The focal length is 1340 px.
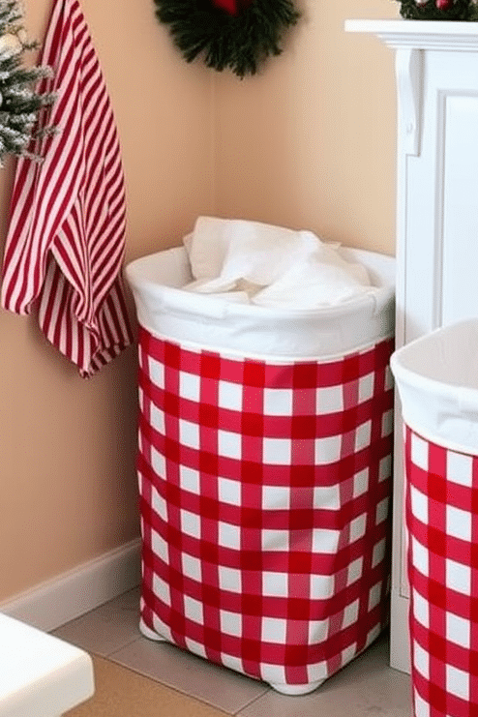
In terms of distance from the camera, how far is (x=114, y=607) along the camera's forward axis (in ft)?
10.6

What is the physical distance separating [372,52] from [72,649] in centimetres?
198

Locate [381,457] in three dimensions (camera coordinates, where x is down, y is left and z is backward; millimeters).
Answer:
(205, -299, -2823)

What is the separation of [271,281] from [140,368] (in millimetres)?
340

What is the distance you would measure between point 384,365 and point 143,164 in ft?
2.58

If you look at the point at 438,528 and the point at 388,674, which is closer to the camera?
the point at 438,528

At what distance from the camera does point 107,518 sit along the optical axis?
3.25 m

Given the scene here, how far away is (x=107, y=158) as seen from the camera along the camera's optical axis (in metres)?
2.87

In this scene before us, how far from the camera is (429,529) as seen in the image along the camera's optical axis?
235 centimetres

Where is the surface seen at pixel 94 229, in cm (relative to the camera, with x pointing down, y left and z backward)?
(-27, 31, -286)

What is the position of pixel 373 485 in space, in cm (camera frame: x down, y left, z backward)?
(26, -28, -283)

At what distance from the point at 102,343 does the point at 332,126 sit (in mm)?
730

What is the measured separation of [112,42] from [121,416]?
2.90 ft

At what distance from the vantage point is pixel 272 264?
294 cm

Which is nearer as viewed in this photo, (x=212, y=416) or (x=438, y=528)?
(x=438, y=528)

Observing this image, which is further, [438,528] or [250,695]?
[250,695]

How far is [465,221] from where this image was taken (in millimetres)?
2595

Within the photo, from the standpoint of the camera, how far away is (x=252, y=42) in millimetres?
3075

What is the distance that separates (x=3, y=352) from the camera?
114 inches

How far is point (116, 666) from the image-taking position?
2956 mm

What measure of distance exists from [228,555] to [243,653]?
216 mm
